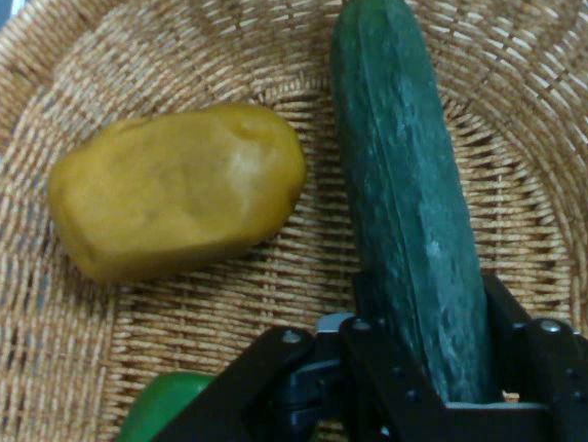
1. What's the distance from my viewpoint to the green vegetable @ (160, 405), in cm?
I'd estimate 18.4 centimeters.
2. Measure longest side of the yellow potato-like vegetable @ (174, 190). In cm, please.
That's around 8.9 centimeters.
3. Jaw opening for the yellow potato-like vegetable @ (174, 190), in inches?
Probably around 2.1 inches.
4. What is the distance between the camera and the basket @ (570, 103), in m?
The depth is 0.220 meters.
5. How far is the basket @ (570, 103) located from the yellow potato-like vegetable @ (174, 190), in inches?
Close to 5.5 inches.
